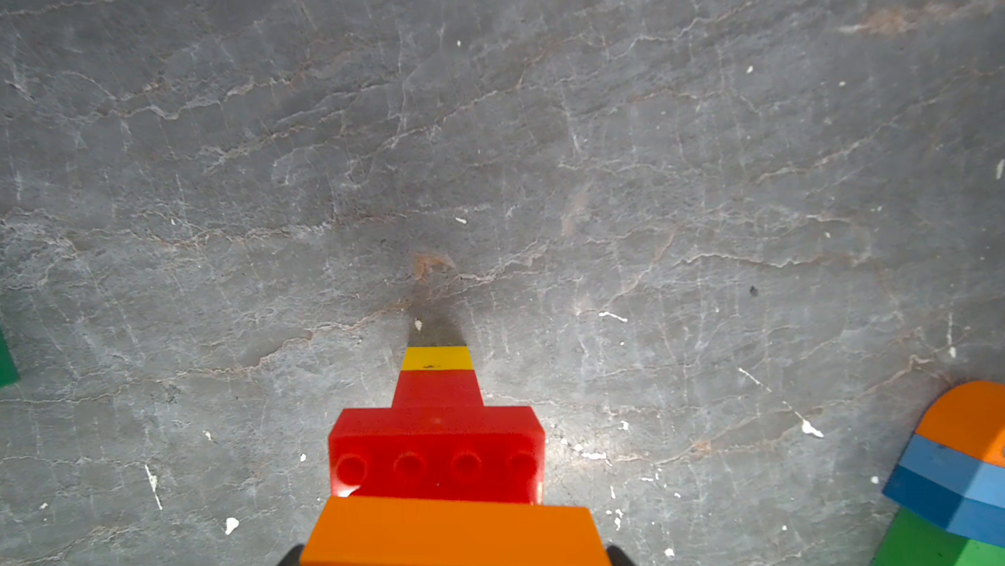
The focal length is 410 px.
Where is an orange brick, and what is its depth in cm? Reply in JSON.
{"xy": [457, 541], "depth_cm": 8.4}
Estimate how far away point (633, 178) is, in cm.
19.8
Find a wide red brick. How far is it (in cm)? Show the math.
Pixel: (436, 441)
Edge pixels: (329, 447), (543, 455)
Apparent span = √((543 - 329)² + (455 - 447)²) = 214 px
Physical span ≈ 6.3 cm
Distance from the camera = focal length · physical span / apparent span = 410 · 6.3 / 214 = 12.1 cm
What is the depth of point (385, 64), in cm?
18.2
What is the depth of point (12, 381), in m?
0.199
